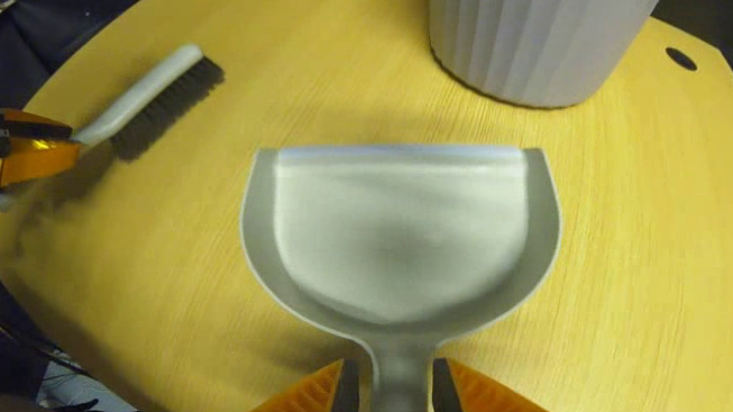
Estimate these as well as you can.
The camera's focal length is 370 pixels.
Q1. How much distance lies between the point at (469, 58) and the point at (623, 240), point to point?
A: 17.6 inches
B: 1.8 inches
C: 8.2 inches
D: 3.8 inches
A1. C

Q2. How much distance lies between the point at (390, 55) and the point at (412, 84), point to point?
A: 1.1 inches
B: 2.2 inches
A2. B

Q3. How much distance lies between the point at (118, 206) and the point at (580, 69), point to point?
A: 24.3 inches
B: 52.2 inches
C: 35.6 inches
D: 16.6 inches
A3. D

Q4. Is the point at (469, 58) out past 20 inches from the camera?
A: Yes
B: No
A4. B

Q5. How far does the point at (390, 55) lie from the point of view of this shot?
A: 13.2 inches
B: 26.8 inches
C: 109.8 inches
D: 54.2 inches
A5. A

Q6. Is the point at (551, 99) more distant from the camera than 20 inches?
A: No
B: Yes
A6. A

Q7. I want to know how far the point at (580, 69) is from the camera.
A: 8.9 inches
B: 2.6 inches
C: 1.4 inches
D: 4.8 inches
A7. A

